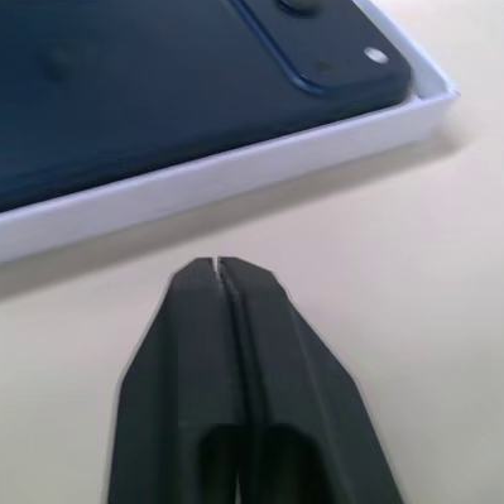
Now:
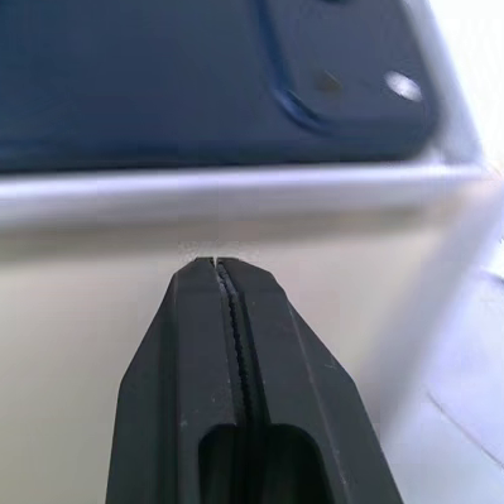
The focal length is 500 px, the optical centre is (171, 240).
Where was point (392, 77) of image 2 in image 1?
moved
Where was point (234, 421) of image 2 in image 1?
on the gripper
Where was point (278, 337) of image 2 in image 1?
on the gripper
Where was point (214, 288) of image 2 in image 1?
on the gripper
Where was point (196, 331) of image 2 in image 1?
on the gripper
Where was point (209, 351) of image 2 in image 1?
on the gripper
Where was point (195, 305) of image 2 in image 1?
on the gripper
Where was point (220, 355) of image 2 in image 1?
on the gripper
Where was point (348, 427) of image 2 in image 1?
on the gripper
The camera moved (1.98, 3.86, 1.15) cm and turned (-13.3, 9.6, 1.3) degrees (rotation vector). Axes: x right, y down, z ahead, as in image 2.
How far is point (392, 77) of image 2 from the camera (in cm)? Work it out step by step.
In image 1: it moved, so can't triangulate
Estimated depth ≈ 13.4 cm
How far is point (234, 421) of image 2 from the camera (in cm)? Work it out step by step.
In image 1: it moves with the camera, so can't triangulate
Estimated depth ≈ 5.8 cm
